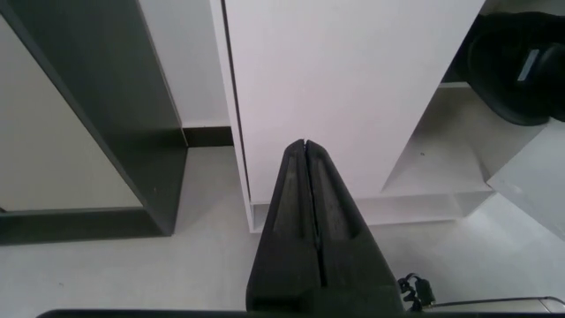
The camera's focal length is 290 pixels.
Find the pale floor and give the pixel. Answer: <132, 264>
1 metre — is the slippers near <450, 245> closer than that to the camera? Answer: I can't find the slippers in this picture.
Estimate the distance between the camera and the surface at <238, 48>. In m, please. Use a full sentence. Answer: In this image, the depth of the surface at <238, 48> is roughly 0.267 metres.
